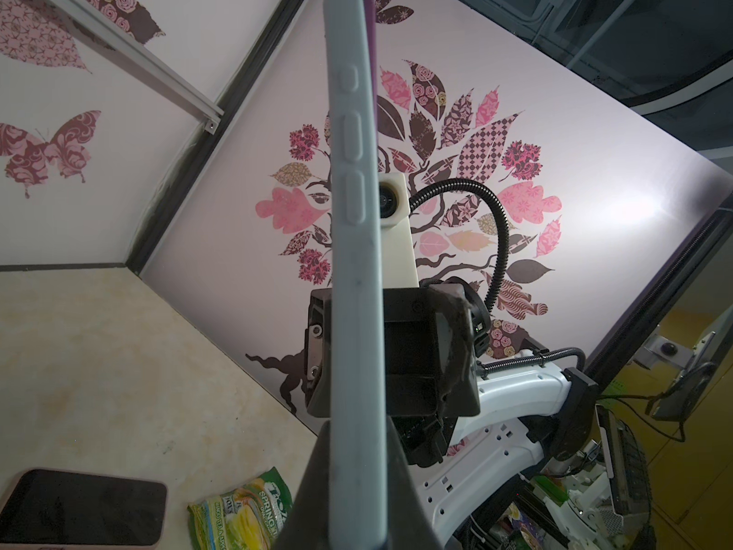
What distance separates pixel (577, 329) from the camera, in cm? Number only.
70.6

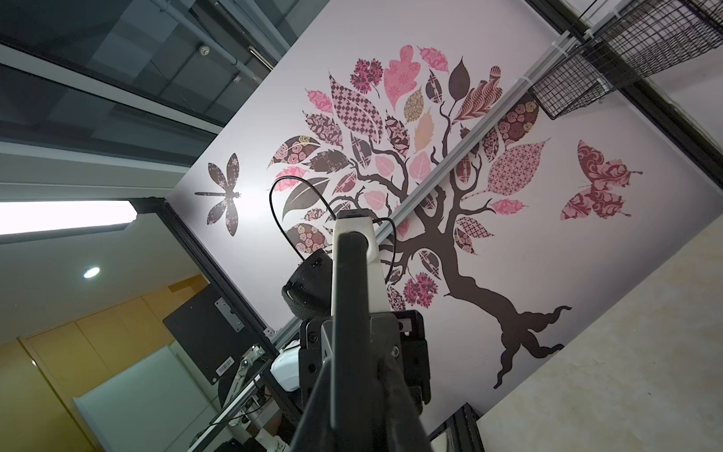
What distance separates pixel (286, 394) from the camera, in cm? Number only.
52.1

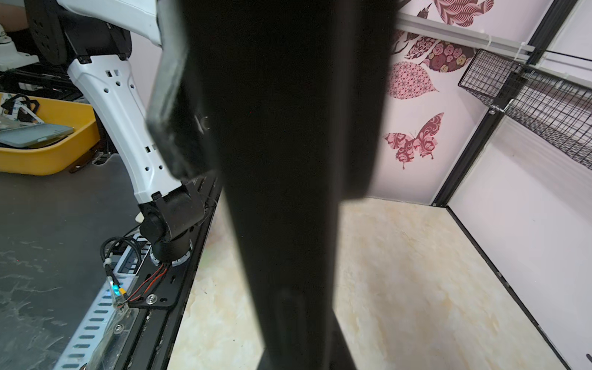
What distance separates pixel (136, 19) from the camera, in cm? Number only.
24.7

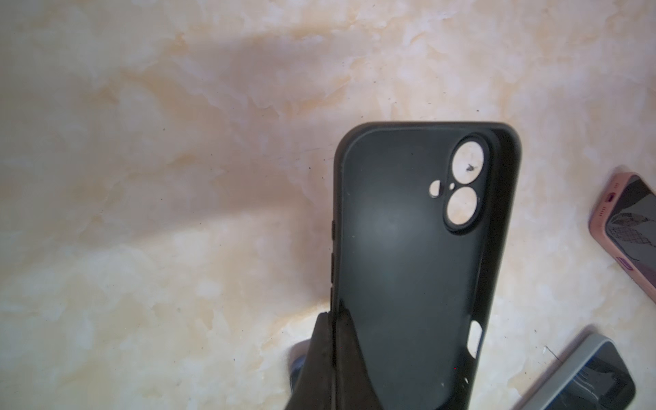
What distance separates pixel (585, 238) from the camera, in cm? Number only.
23.0

